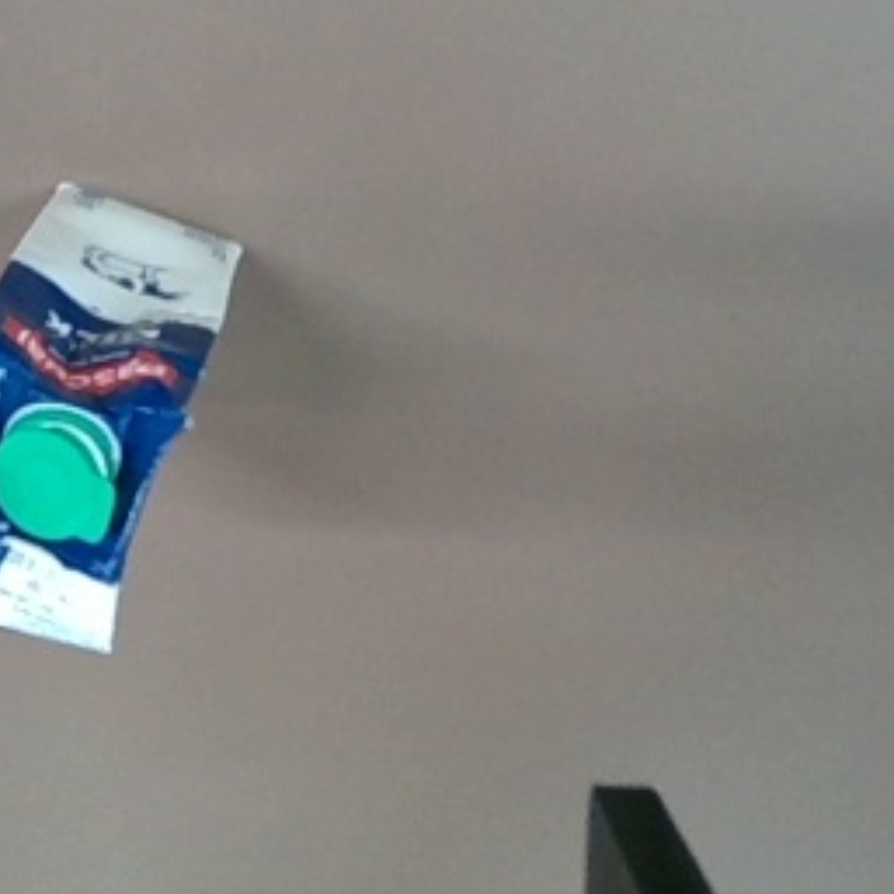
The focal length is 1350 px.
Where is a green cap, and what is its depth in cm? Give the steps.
Pixel: (57, 460)
Edges: (53, 405), (53, 540)
Apparent span = 540 - 405 = 135 px
Actual span: about 3.5 cm
Distance from the camera = focal length * actual span / apparent span = 1350 * 3.5 / 135 = 35.0 cm
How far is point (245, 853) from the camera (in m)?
0.614
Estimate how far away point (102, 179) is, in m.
0.517
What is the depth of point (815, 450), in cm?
54.8
